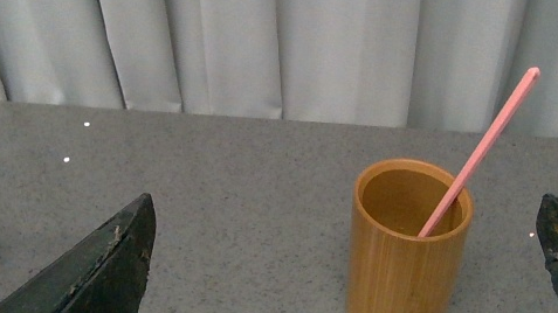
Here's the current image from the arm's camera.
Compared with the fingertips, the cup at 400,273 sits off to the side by 6 centimeters right.
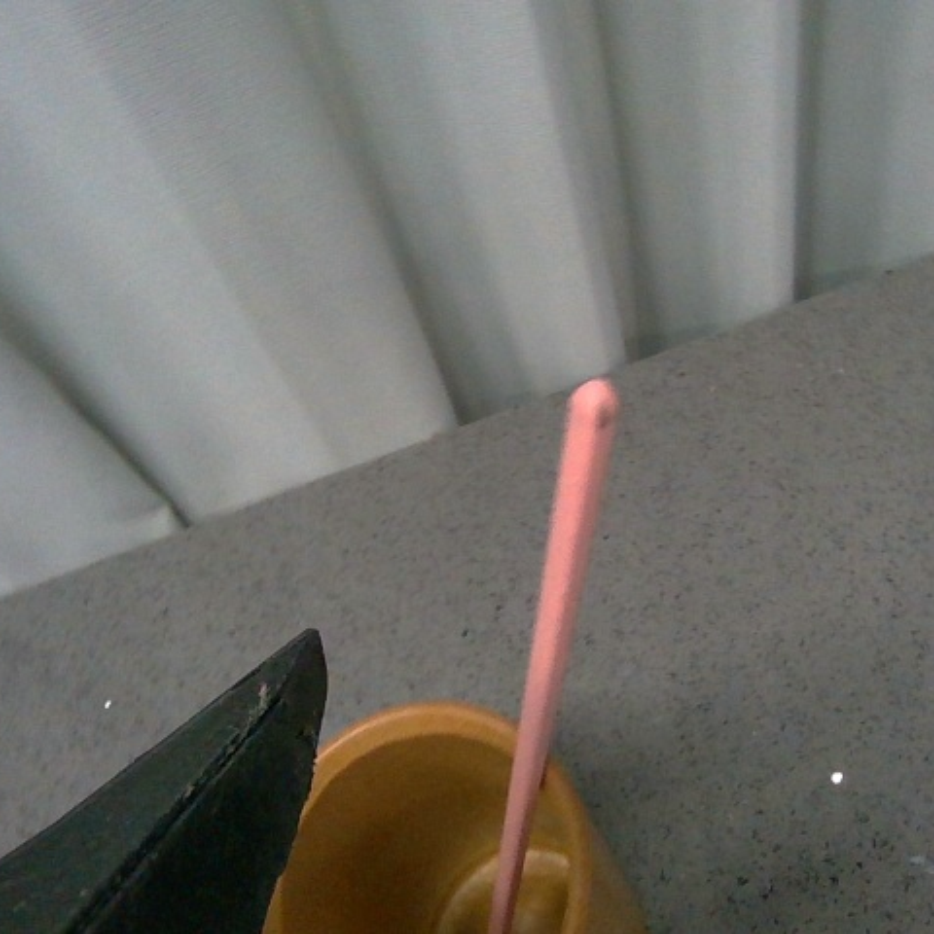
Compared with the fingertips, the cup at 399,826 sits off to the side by 5 centimeters left.
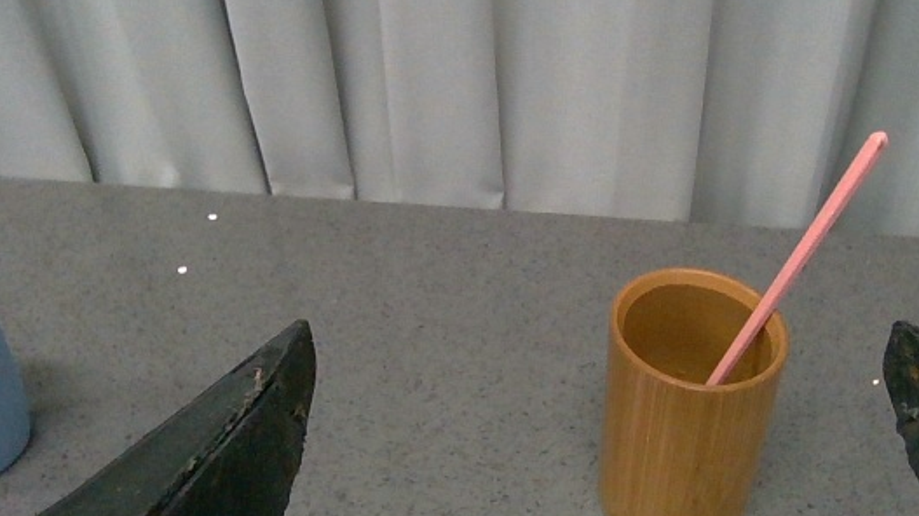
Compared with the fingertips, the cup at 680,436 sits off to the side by 6 centimeters right.
